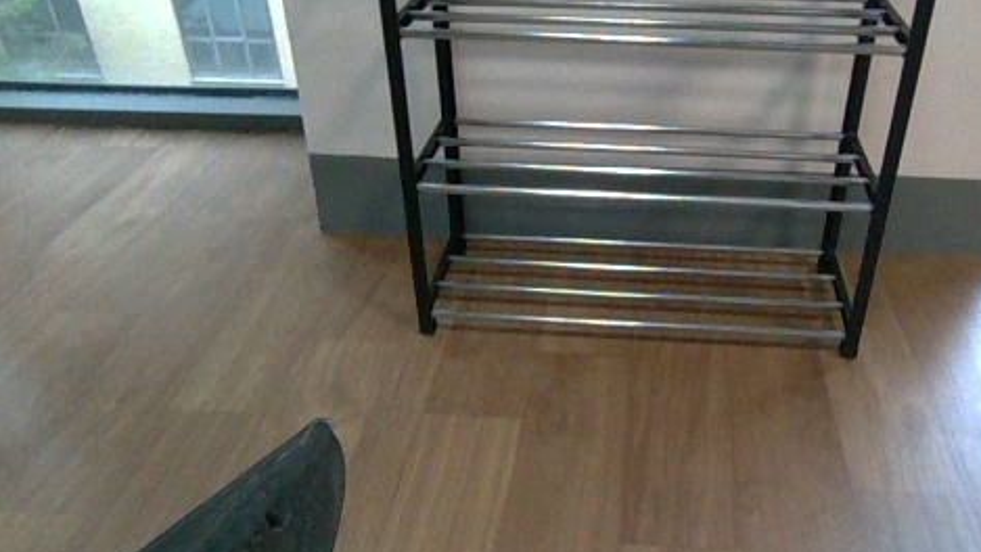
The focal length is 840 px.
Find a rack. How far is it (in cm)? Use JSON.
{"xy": [555, 279], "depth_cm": 105.5}
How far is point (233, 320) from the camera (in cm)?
97.4
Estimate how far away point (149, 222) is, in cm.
117.8
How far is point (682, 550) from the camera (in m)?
0.700
